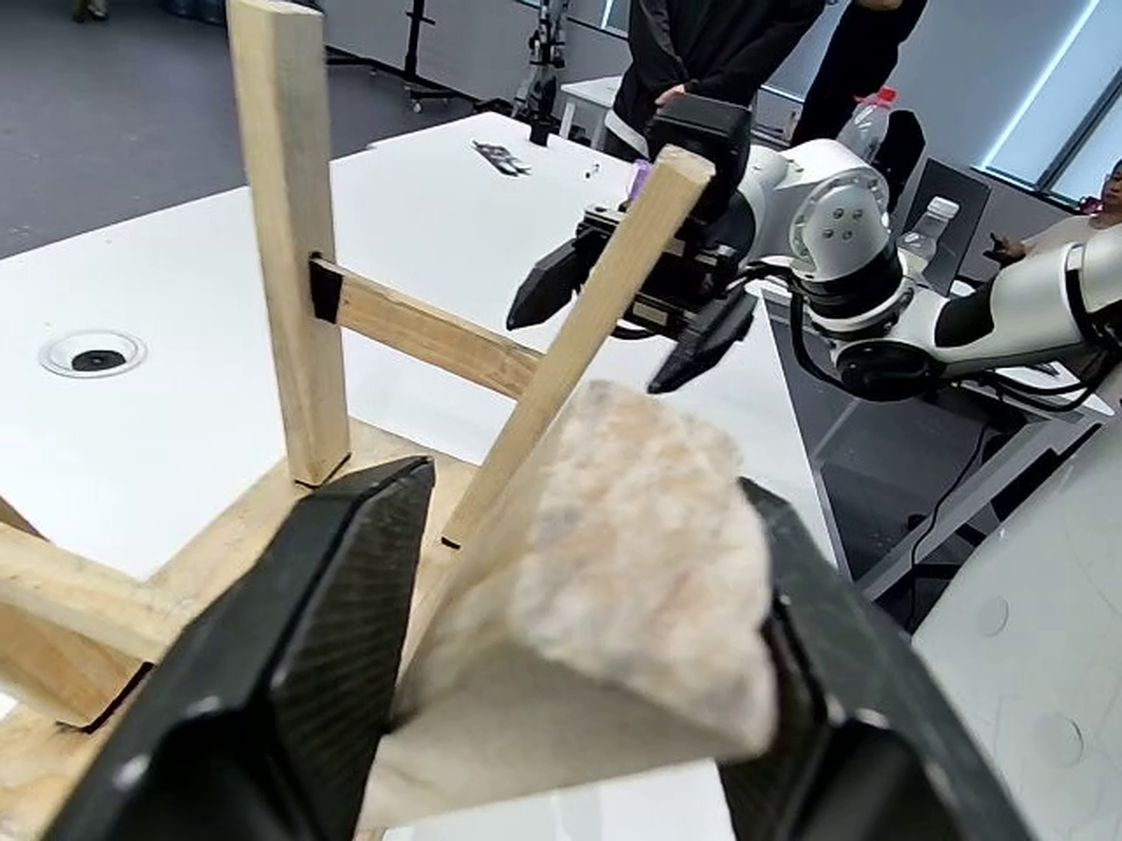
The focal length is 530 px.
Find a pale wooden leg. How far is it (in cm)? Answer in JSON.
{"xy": [305, 340], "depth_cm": 22.6}
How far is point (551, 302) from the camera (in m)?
0.26
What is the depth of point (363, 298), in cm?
21.1
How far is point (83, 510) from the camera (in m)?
0.28
